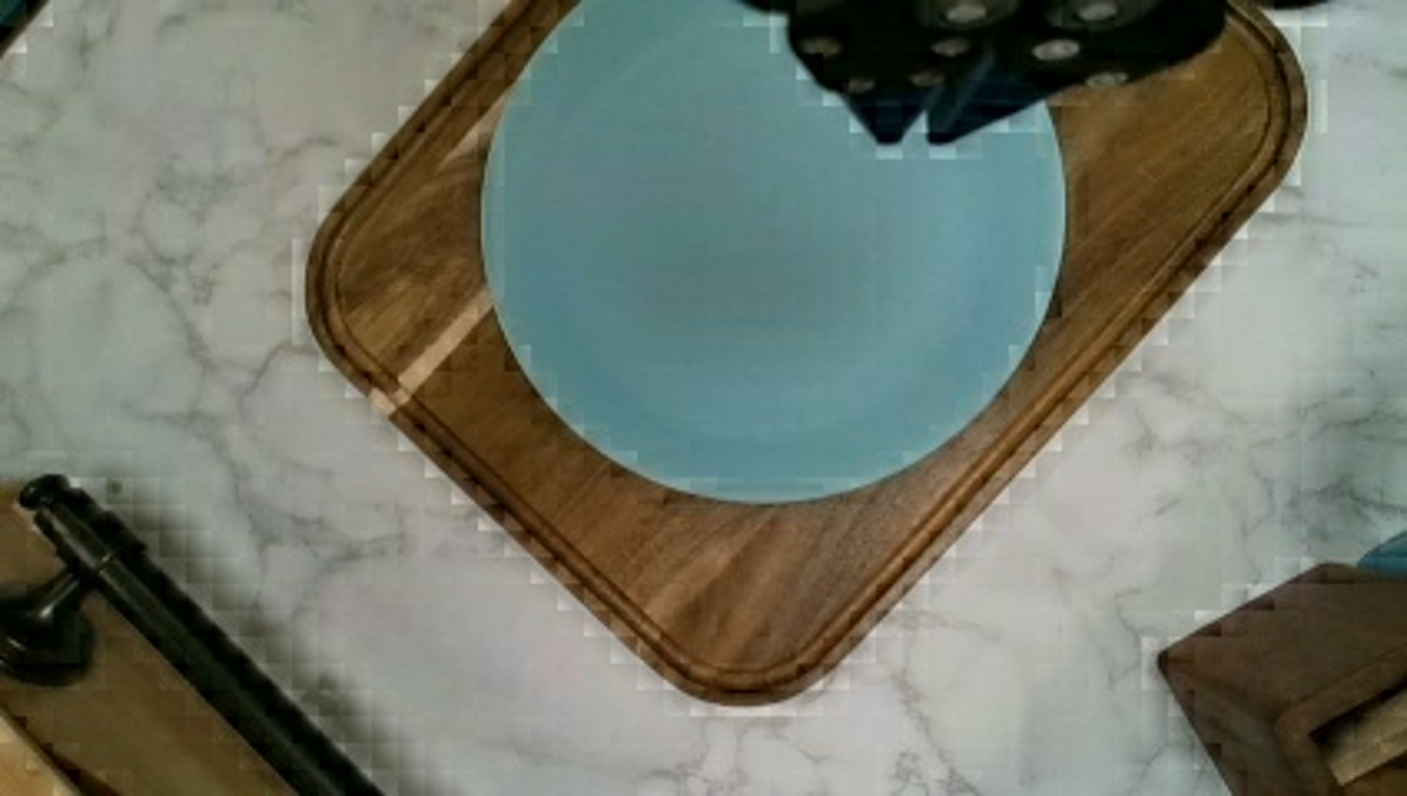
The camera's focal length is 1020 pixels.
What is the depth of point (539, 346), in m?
0.457
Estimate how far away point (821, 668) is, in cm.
45.5
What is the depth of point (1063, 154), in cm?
45.4
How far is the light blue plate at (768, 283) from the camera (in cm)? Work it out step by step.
Real size ~ 24.8 cm
Edges: (488, 168), (1020, 356)
Size in pixels = sqrt((1020 - 488)**2 + (356 - 168)**2) = 564 px
Distance = focal length * real size / size in pixels = 1020 * 24.8 / 564 = 44.9 cm
